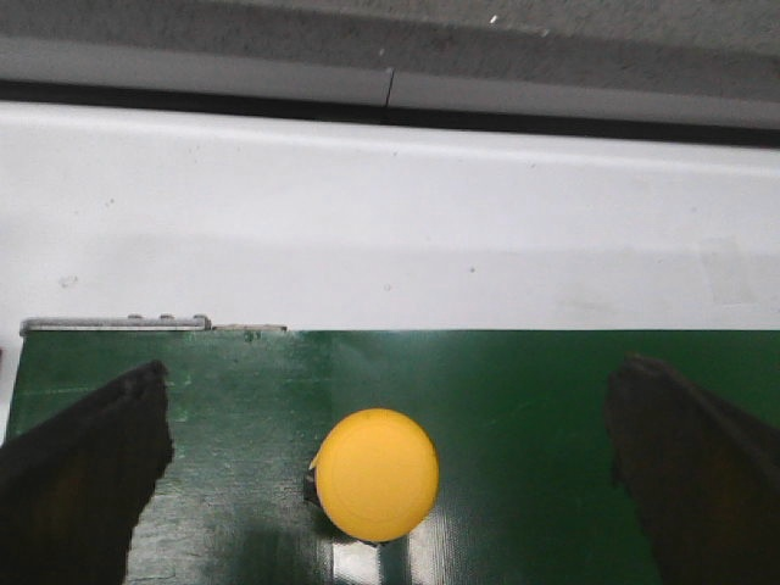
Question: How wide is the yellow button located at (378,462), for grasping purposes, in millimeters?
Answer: approximately 34 mm

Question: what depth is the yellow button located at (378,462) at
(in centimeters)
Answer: approximately 16.5 cm

